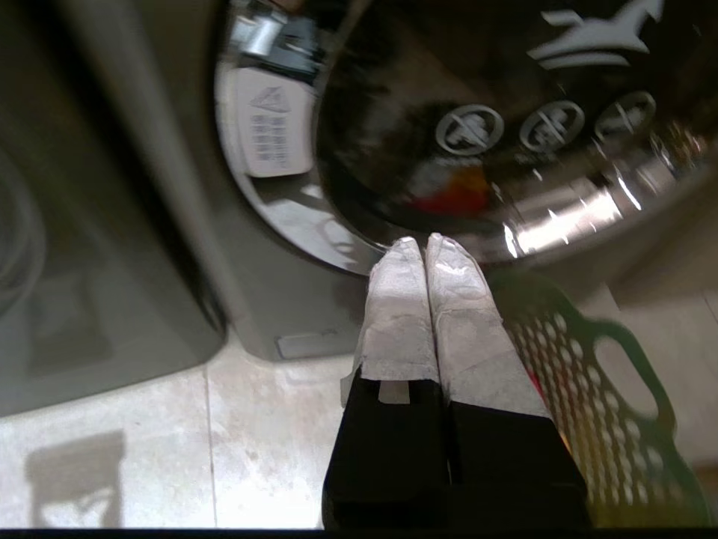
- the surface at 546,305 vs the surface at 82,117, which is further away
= surface at 546,305
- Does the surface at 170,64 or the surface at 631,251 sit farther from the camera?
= surface at 631,251
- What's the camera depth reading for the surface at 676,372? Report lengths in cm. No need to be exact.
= 88
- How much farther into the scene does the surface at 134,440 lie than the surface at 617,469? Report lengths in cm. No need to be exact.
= 17
